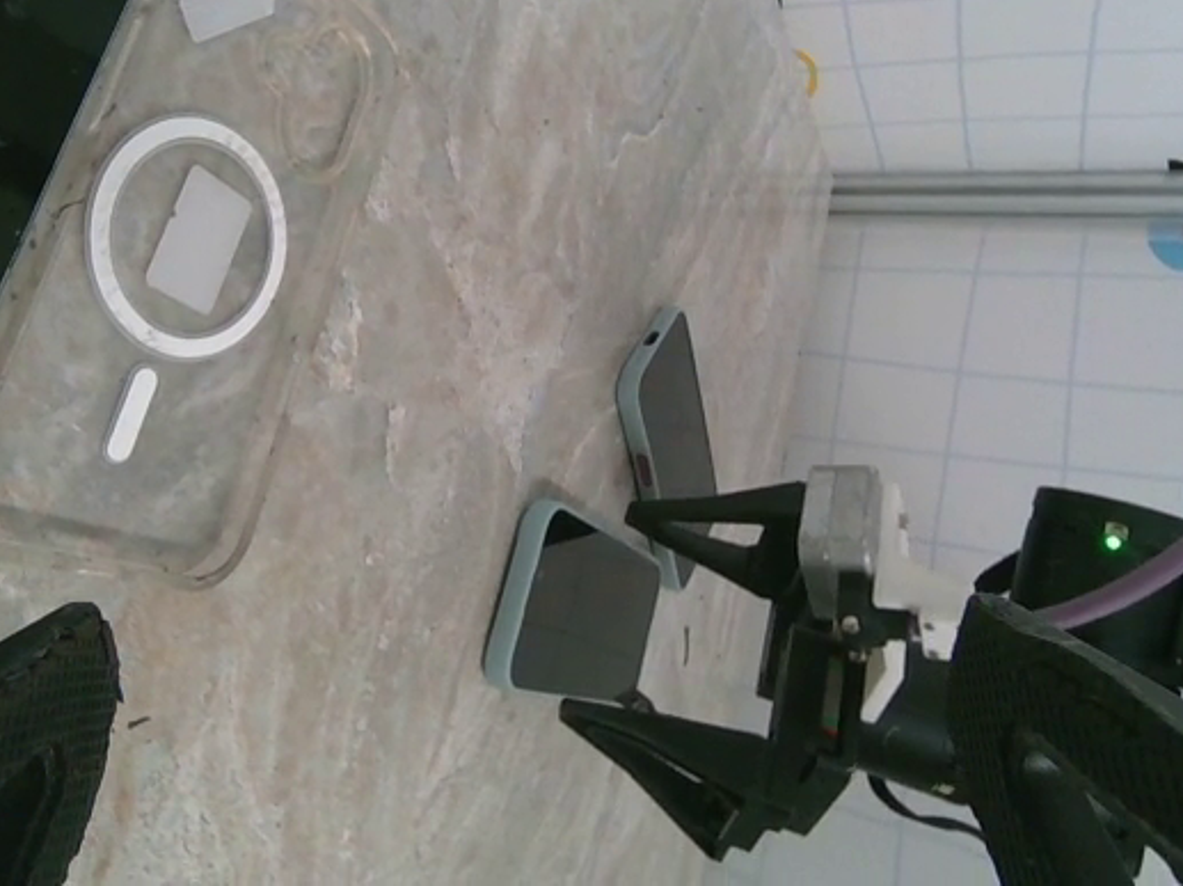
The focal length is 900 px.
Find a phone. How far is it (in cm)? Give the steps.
Pixel: (580, 594)
Endpoints: (554, 695), (594, 526)
Apparent size = sqrt((594 - 554)^2 + (695 - 526)^2) = 174 px
Actual size: about 7.1 cm
Depth = focal length * actual size / apparent size = 900 * 7.1 / 174 = 36.7 cm
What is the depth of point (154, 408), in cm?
20.2
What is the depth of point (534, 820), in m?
0.384
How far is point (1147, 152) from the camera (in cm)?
68.3
